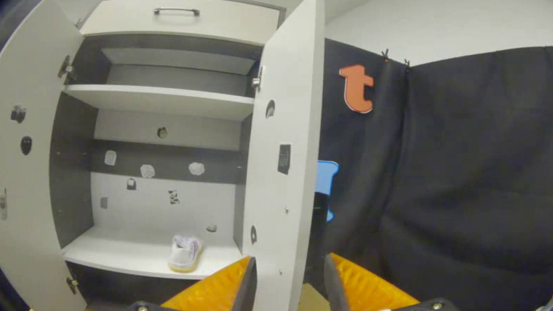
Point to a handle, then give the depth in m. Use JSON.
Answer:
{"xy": [175, 13], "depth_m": 0.414}

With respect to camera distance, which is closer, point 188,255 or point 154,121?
point 188,255

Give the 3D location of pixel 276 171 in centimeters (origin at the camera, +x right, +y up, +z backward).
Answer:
(-0.1, -2.6, -31.8)

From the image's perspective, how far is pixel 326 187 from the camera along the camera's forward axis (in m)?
0.964

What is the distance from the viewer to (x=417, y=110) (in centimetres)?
108.3

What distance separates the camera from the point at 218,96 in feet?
1.627

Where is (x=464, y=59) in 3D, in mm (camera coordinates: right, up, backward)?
(1026, 627, -843)

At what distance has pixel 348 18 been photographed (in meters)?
1.969

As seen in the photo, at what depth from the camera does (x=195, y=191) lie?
71.5 centimetres

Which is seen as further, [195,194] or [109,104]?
[195,194]

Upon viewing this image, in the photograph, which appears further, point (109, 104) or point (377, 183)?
point (377, 183)

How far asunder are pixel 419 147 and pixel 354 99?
45.1cm

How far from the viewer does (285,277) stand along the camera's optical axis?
251mm

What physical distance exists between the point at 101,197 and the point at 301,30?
78.0 cm

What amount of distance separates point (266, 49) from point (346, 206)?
834 mm

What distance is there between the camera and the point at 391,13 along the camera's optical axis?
4.754 feet

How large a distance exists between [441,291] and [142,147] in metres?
1.430

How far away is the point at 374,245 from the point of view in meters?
1.073
